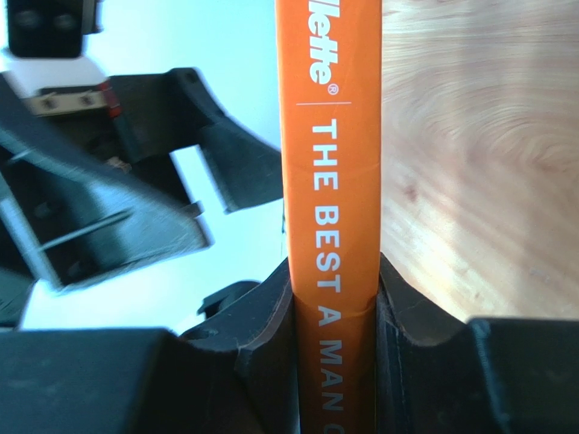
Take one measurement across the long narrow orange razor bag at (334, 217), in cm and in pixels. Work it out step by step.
Physical size ≈ 2.4 cm
Edge pixels: (286, 217), (379, 217)
Apparent size = 379 − 286 = 93 px
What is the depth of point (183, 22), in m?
0.563
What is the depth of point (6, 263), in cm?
25.6
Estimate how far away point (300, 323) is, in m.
0.104
